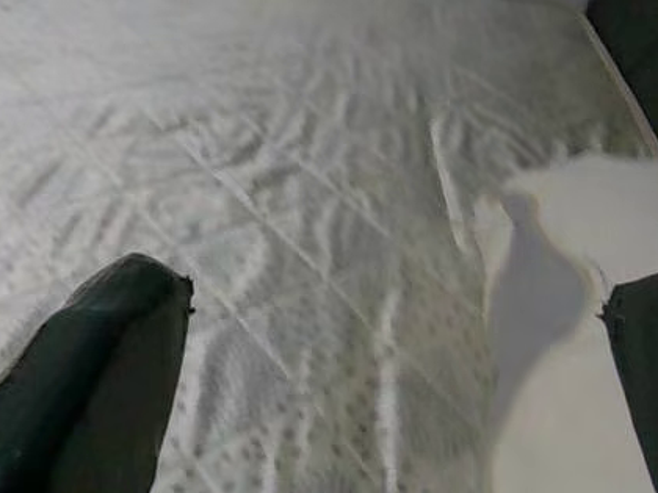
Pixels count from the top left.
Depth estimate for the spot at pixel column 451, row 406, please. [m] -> 0.493 m
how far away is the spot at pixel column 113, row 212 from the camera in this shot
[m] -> 0.602 m
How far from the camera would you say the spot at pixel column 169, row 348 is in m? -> 0.093 m
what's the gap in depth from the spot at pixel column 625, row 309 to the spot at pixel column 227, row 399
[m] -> 0.365 m
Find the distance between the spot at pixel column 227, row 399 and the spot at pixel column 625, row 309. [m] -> 0.398 m
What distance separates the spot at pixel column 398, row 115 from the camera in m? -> 0.821 m
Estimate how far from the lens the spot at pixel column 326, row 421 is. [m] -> 0.464 m
